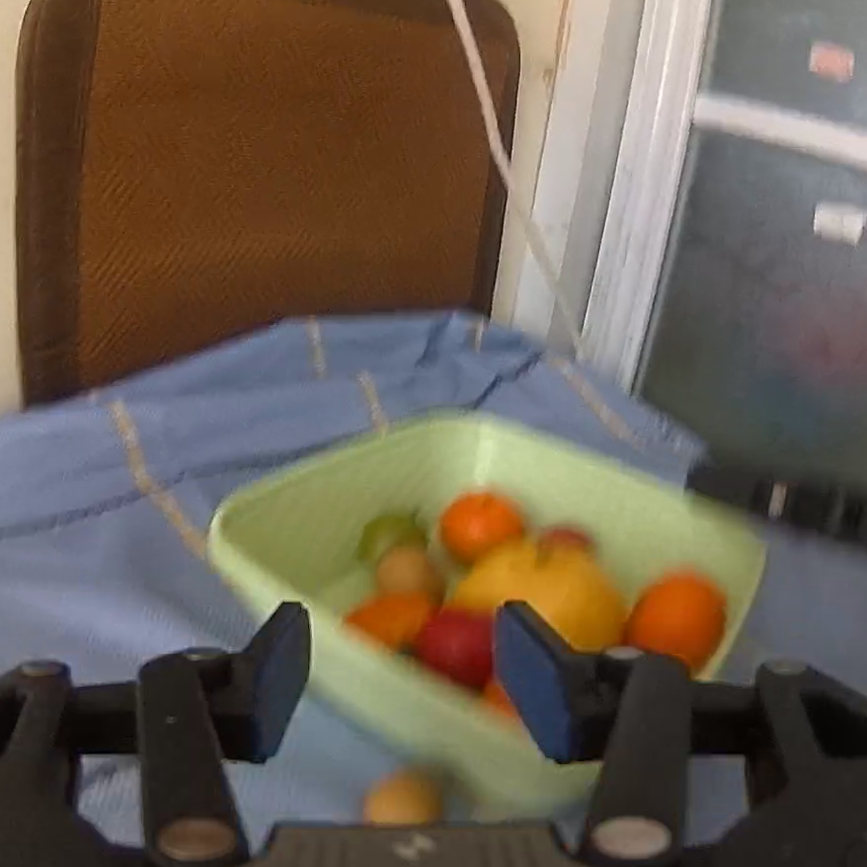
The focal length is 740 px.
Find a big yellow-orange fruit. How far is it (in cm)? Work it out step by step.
Position in the image: (562, 582)
Edge pixels: (477, 563), (626, 615)
Apparent span = sqrt((626 - 477)^2 + (615 - 563)^2) = 158 px
Physical span ≈ 5.4 cm
Depth = focal length * physical span / apparent span = 740 * 5.4 / 158 = 25.3 cm
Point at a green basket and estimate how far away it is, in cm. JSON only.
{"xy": [282, 537], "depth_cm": 28.1}
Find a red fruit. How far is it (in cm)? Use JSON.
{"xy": [457, 640], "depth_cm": 21.0}
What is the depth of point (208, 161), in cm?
39.5
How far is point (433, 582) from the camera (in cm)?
28.3
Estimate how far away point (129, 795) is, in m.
0.195
